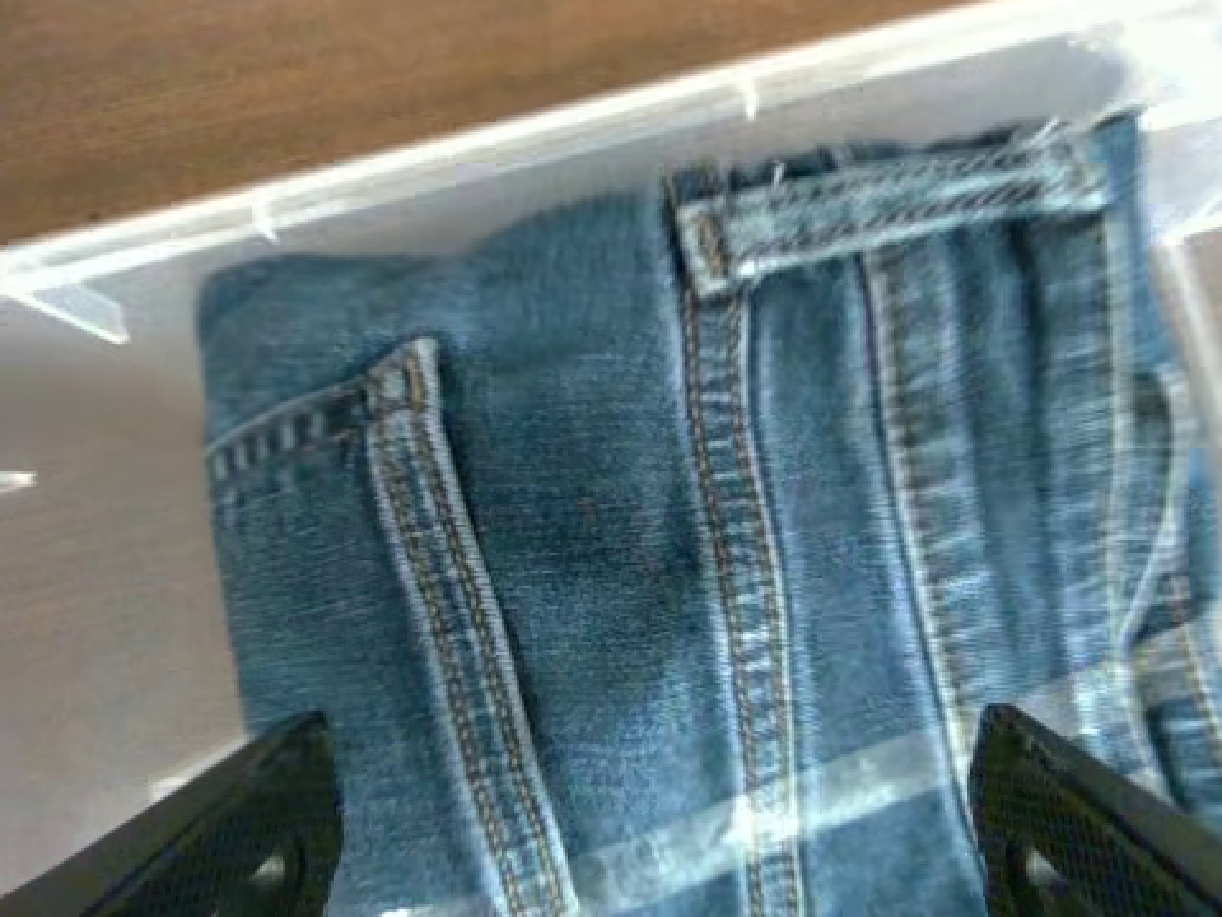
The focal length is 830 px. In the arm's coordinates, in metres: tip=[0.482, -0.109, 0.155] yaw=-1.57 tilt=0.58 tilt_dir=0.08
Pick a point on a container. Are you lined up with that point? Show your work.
Container: pixel (29, 485)
Where the gripper would land: (671, 681)
Gap right in the image ≈ -0.219 m
Gap up in the image ≈ 0.044 m
Image right, in the arm's axes = (cos(yaw), sin(yaw)) = (cos(-1.57), sin(-1.57)) = (0.001, -1.000)
Image up, in the arm's axes = (-sin(yaw), cos(yaw)) = (1.000, 0.001)
Move = gap right * image right + gap up * image up = -0.219 * (0.001, -1.000) + 0.044 * (1.000, 0.001) = (0.044, 0.219) m
Goal = tip + move = (0.482, -0.109) + (0.044, 0.219) = (0.526, 0.110) m
Distance to move = sqrt(0.044^2 + 0.219^2) = 0.223 m
Lined up (within 0.02 m)? 0.223 >= 0.02, so no
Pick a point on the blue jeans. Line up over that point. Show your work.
Blue jeans: pixel (714, 487)
Where the gripper would land: (671, 681)
Gap right in the image ≈ 0.008 m
Gap up in the image ≈ 0.035 m
Image right, in the arm's axes = (cos(yaw), sin(yaw)) = (cos(-1.57), sin(-1.57)) = (0.001, -1.000)
Image up, in the arm's axes = (-sin(yaw), cos(yaw)) = (1.000, 0.001)
Move = gap right * image right + gap up * image up = 0.008 * (0.001, -1.000) + 0.035 * (1.000, 0.001) = (0.035, -0.008) m
Goal = tip + move = (0.482, -0.109) + (0.035, -0.008) = (0.517, -0.117) m
Distance to move = sqrt(0.035^2 + (-0.008)^2) = 0.036 m
Lined up already (within 0.02 m)? 0.036 >= 0.02, so no
